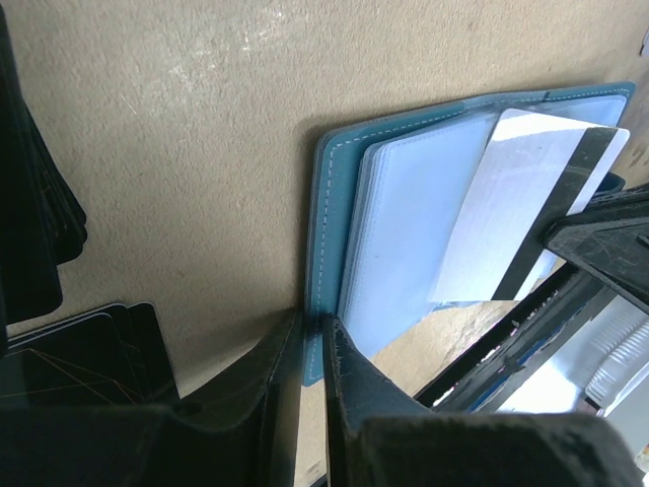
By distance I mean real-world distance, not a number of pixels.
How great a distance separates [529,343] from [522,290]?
16.8cm

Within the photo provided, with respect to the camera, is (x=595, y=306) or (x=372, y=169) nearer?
(x=372, y=169)

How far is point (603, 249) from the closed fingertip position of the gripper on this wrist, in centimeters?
12.6

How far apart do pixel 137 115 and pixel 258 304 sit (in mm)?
69

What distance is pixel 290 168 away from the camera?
116 mm

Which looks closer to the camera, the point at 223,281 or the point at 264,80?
the point at 264,80

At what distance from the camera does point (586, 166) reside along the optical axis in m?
0.162

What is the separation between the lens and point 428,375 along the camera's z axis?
26.0 centimetres

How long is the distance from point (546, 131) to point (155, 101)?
0.416ft

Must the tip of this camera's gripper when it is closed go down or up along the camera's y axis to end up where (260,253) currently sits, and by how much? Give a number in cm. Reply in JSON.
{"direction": "up", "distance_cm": 2.3}

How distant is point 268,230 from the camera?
0.123 m

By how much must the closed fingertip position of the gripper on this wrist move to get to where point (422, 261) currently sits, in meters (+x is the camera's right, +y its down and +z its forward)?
(0.041, -0.019, 0.015)

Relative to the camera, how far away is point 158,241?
4.11 inches

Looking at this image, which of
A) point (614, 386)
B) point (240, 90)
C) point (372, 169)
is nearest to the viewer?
point (240, 90)

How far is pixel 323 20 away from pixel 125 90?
0.152 feet

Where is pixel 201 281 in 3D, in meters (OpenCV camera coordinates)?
(-0.033, 0.010, 0.118)

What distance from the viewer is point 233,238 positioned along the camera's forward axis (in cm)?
11.7

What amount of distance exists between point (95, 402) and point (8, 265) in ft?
0.195

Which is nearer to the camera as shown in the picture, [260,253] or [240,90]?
[240,90]

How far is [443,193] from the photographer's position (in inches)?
5.74

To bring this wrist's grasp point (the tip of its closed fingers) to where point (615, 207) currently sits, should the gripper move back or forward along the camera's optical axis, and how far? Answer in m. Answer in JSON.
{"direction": "forward", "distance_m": 0.024}

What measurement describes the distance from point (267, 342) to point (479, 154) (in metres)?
0.094

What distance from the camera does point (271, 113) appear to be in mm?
104

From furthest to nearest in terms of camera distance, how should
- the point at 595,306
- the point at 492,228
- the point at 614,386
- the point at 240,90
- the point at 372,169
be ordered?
the point at 614,386
the point at 595,306
the point at 492,228
the point at 372,169
the point at 240,90

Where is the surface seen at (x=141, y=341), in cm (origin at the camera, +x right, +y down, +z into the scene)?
(-4.8, 2.6, 11.6)

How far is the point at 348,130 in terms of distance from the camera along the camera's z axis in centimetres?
11.3

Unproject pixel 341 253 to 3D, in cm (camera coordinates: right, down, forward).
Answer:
(0.5, 0.3, 13.7)
